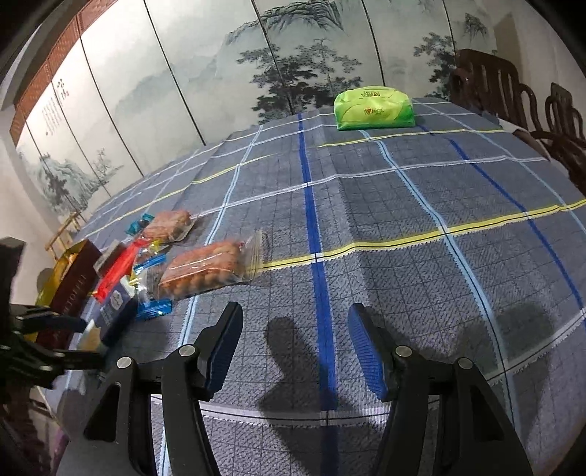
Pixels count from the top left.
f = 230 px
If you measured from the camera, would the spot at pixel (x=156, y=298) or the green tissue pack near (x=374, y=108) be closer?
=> The spot at pixel (x=156, y=298) is nearer.
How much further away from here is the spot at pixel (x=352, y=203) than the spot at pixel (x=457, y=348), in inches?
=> I'd say 4.3 inches.
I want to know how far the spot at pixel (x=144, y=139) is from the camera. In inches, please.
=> I'd say 39.2 inches.
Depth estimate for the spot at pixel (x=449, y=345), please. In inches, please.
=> It's roughly 3.7 inches from the lens.
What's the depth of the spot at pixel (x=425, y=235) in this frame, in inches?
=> The camera is 6.0 inches from the spot at pixel (x=425, y=235).
